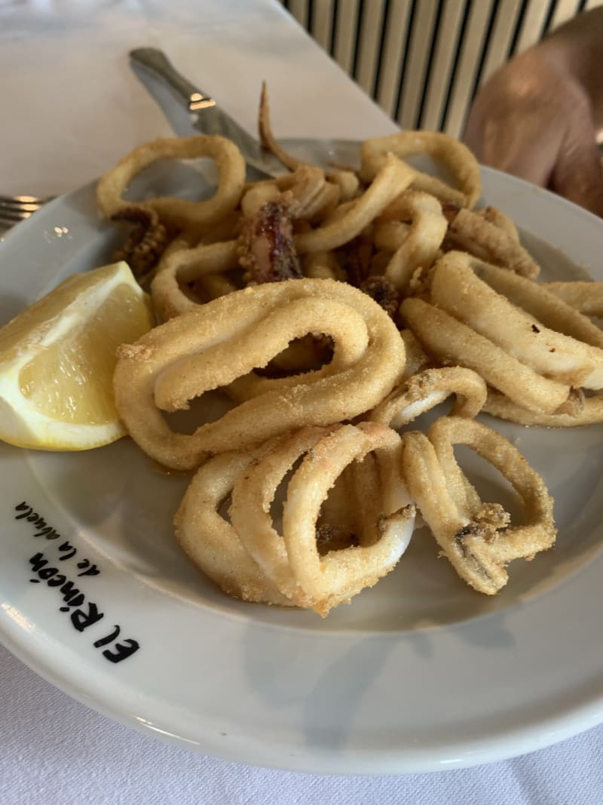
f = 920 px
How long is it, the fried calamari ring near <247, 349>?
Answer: 94 mm
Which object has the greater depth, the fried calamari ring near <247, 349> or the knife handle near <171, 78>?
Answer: the knife handle
